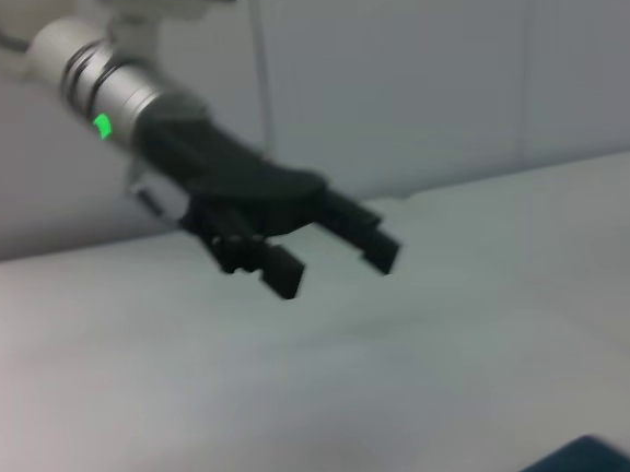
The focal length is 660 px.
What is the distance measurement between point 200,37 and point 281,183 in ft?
1.501

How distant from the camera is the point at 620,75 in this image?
39.65 inches

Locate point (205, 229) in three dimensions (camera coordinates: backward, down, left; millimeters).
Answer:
(-393, -4, 65)

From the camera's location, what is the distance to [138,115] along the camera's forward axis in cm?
42.2

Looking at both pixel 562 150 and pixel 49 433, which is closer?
pixel 49 433

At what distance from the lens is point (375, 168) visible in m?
0.942

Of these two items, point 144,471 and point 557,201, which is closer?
point 144,471

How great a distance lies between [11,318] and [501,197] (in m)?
0.628

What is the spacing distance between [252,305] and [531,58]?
0.561 m

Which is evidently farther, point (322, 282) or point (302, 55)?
point (302, 55)

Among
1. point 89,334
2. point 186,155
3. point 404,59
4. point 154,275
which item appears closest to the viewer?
point 186,155

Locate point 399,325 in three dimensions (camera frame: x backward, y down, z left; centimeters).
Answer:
(-63.2, 8.6, -8.1)

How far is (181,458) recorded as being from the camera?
48.3 cm

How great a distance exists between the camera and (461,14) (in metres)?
0.890

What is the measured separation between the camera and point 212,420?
520mm

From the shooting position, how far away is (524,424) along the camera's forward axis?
493 mm

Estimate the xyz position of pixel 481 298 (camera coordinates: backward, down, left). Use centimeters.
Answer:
(-66.9, 6.4, -16.9)

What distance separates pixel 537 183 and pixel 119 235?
0.589 metres

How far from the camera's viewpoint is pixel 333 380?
0.557 meters

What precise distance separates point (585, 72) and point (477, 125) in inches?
7.24

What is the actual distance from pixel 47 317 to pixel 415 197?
0.508 m

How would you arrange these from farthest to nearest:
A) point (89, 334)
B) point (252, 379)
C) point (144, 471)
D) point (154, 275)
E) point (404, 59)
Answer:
point (404, 59)
point (154, 275)
point (89, 334)
point (252, 379)
point (144, 471)

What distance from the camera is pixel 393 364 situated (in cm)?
57.3
